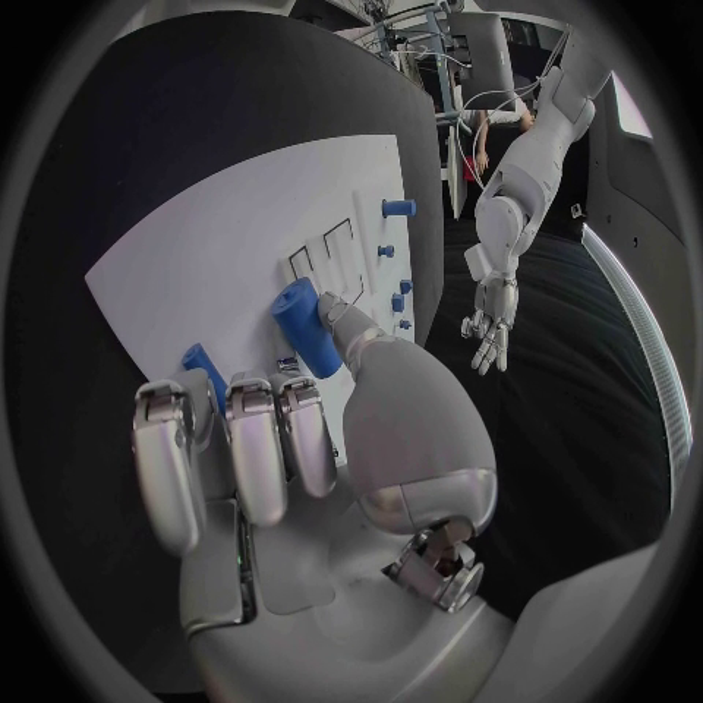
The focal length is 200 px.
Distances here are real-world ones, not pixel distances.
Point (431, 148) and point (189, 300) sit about 63.1 cm from each other.
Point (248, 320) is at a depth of 13.1 cm.
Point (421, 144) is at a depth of 34.9 cm.
